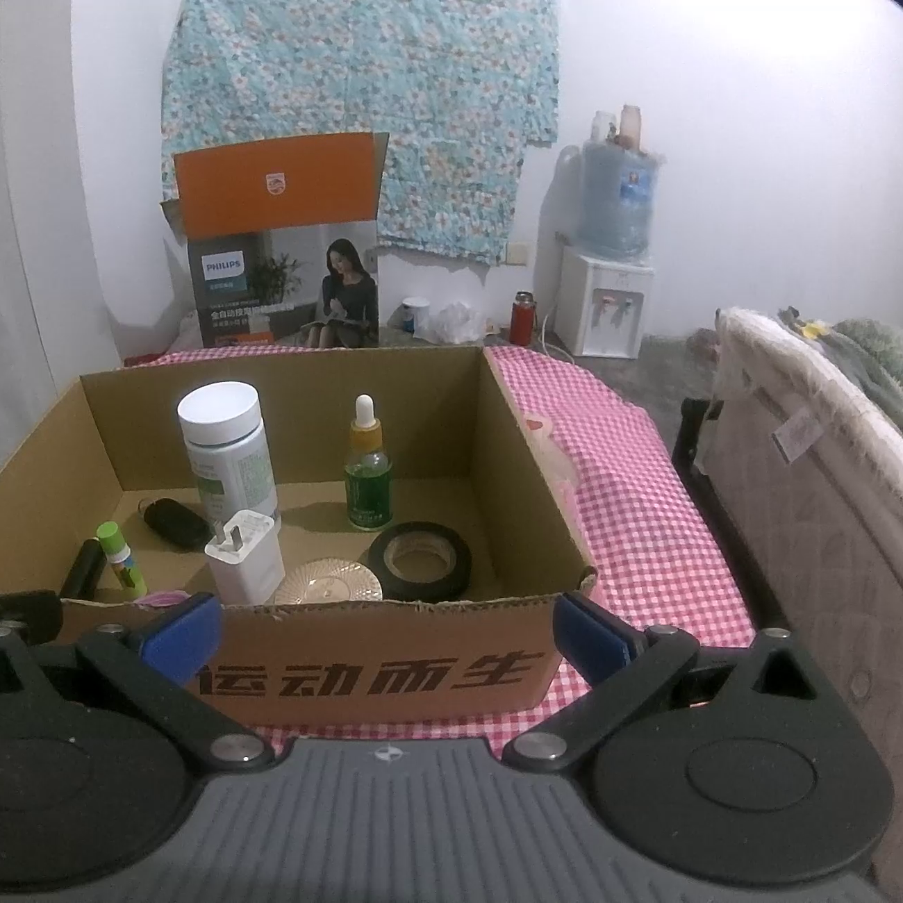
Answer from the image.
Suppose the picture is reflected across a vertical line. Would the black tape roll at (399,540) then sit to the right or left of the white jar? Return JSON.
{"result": "left"}
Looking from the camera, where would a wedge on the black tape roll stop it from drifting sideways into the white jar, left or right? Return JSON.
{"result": "left"}
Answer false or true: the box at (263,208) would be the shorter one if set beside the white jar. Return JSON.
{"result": "false"}
